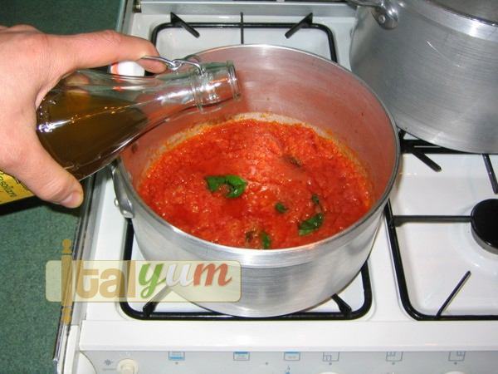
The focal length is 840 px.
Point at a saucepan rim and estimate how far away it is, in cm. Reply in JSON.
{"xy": [289, 248], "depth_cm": 60.7}
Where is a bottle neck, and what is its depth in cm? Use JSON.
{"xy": [192, 91], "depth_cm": 70.3}
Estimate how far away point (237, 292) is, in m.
0.656
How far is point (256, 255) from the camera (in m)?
0.606
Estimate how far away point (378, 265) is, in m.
0.745
